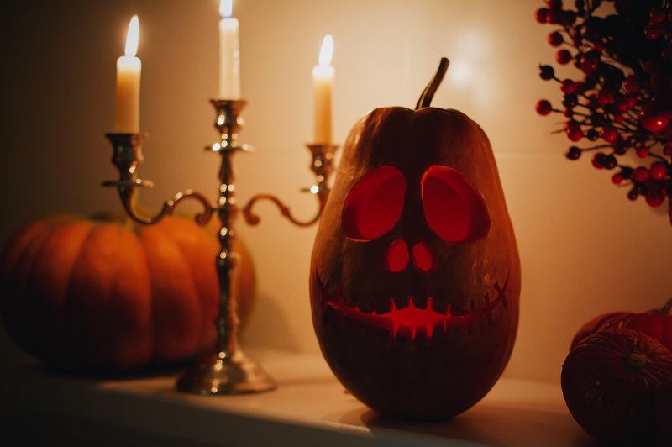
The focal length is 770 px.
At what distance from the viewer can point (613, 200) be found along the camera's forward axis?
955mm

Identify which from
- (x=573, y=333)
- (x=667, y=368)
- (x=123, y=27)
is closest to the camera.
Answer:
(x=667, y=368)

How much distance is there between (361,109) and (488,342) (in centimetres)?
50

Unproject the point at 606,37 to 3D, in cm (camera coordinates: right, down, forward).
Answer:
(26, -18, 76)

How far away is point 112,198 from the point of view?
1.47 metres

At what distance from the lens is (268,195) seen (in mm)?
984

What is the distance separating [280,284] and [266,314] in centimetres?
6

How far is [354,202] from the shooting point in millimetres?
802

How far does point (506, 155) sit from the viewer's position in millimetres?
1024

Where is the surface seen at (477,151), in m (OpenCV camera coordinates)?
(0.14, -0.07, 0.78)

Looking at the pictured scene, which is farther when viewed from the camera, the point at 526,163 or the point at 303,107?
the point at 303,107

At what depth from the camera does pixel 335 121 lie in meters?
1.17

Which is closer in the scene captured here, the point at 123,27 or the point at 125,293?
the point at 125,293

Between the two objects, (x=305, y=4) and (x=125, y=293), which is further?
(x=305, y=4)

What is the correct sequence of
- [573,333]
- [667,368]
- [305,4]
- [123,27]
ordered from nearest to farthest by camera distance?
[667,368] → [573,333] → [305,4] → [123,27]

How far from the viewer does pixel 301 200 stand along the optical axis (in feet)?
4.00

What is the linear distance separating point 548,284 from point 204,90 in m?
0.67

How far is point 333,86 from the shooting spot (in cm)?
117

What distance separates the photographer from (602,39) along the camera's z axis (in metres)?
0.78

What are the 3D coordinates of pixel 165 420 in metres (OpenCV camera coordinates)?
(-0.20, 0.23, 0.90)

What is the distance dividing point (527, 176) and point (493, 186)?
0.25 meters

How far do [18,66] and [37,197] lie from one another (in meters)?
0.28

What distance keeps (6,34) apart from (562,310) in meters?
1.27
